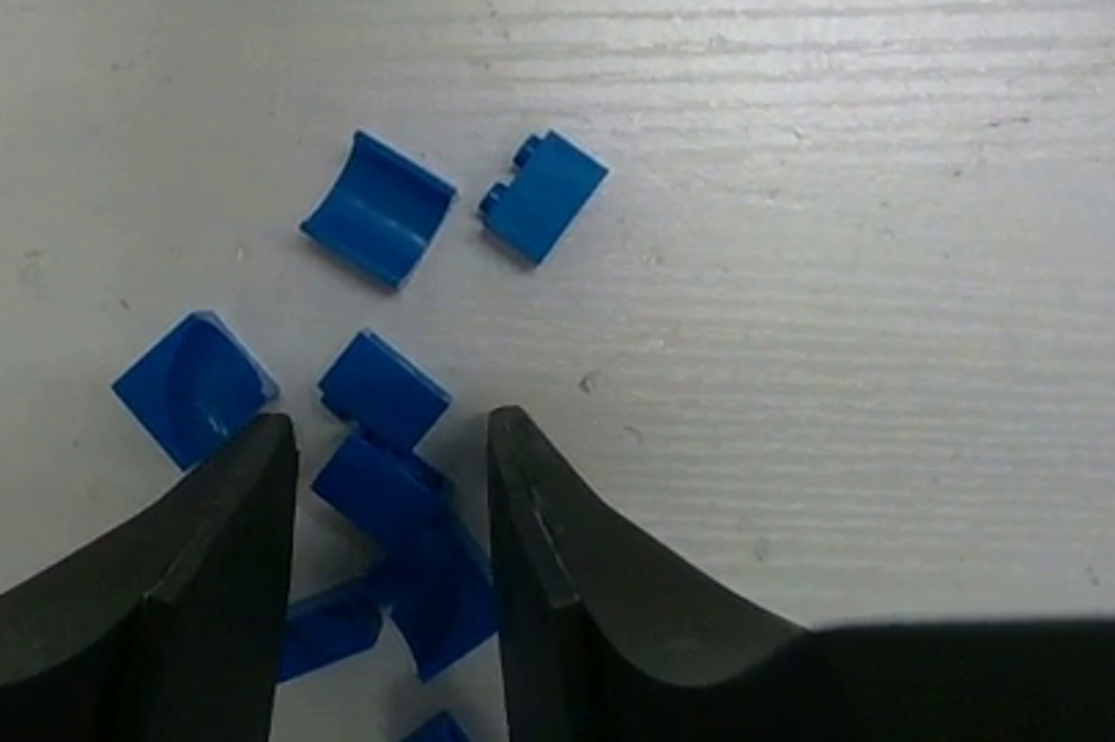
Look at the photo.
Tell me how wide the small blue brick at column 371, row 384 is. (in millimeters) Format: JSON
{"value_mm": 15}
What's the depth of the small blue brick at column 371, row 384 in this frame in millimeters? Format: JSON
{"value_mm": 150}
Actual length of the tiny blue block at column 527, row 212, please. (in millimeters) Format: JSON
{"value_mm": 16}
distance from the small blue brick at column 371, row 384 to the tiny blue block at column 527, row 212 in millimeters? Format: JSON
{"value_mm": 32}
